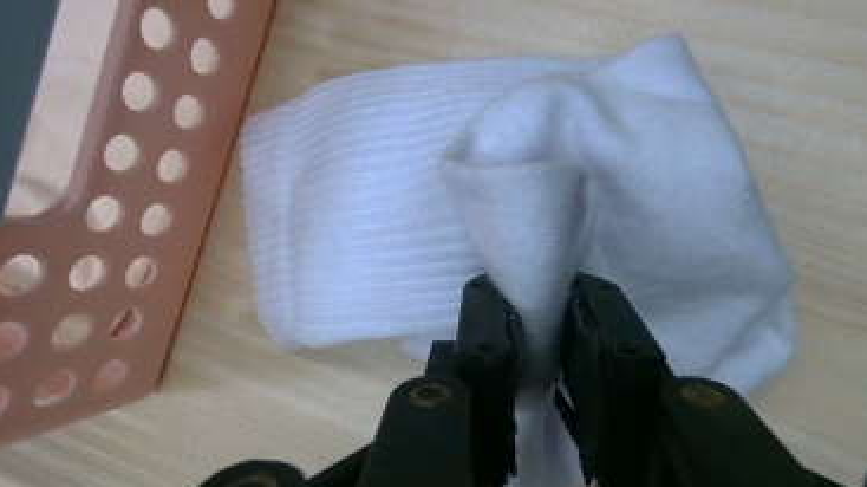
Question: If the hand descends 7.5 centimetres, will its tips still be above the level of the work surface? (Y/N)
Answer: N

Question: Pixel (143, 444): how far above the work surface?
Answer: 0 centimetres

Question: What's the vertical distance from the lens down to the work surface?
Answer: 14 centimetres

